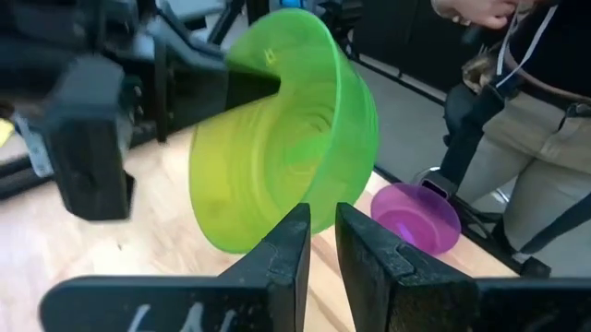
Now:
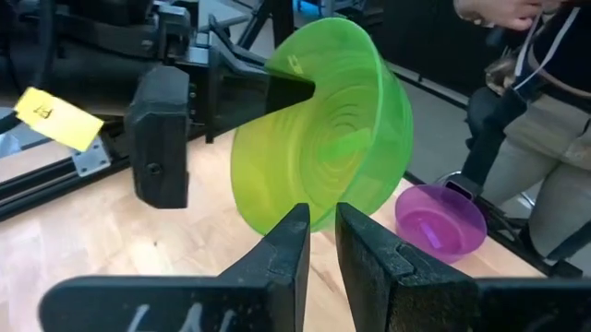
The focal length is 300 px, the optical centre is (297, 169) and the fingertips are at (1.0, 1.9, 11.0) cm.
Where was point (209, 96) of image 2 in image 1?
[156, 92]
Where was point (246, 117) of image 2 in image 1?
[202, 115]
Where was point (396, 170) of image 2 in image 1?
[362, 172]
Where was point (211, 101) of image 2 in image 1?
[159, 98]
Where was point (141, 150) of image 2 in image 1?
[62, 159]
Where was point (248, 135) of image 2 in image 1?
[208, 134]
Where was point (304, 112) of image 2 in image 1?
[269, 110]
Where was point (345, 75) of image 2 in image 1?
[310, 70]
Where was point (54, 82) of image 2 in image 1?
out of view
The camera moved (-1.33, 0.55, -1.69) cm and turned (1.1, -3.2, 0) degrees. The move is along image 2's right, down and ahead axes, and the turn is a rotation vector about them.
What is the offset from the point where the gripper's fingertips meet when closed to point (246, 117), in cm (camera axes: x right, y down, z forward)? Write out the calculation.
In image 1: (202, 115)
Lens distortion: small
With the camera's turn undone = (202, 115) rotated by (-1.1, 3.2, 0) degrees = (220, 122)
Disparity in x = 220 - 246 = -26 px
Pixels from centre = 220 - 297 = -77 px
Depth = (focal length * move right - pixels from centre * move ahead) / disparity = (300 * (-1.33) - (-77) * (-1.69)) / (-26) = (-399 - 130.13) / (-26) = -529.13 / (-26) = 20.4 cm
Right of the camera = (x - centre x) * depth / focal length = (246 - 297) * 20.4 / 300 = -3.5 cm
Down from the camera = (y - centre y) * depth / focal length = (117 - 169) * 20.4 / 300 = -3.5 cm
Offset = (right, down, depth) - fingertips = (-3.5, -3.5, 20.4) - (1.0, 1.9, 11.0) = (-4.5, -5.4, 9.4) cm
Between the fingers? no
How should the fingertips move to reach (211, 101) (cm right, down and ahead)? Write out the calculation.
In image 1: (159, 98)
Lens distortion: small
With the camera's turn undone = (159, 98) rotated by (-1.1, 3.2, 0) degrees = (179, 106)
Disparity in x = 179 - 211 = -32 px
Pixels from centre = 179 - 297 = -118 px
Depth = (focal length * move right - pixels from centre * move ahead) / disparity = (300 * (-1.33) - (-118) * (-1.69)) / (-32) = (-399 - 199.42) / (-32) = -598.42 / (-32) = 18.7 cm
Right of the camera = (x - centre x) * depth / focal length = (211 - 297) * 18.7 / 300 = -5.4 cm
Down from the camera = (y - centre y) * depth / focal length = (101 - 169) * 18.7 / 300 = -4.2 cm
Offset = (right, down, depth) - fingertips = (-5.4, -4.2, 18.7) - (1.0, 1.9, 11.0) = (-6.4, -6.1, 7.7) cm
Between the fingers? no
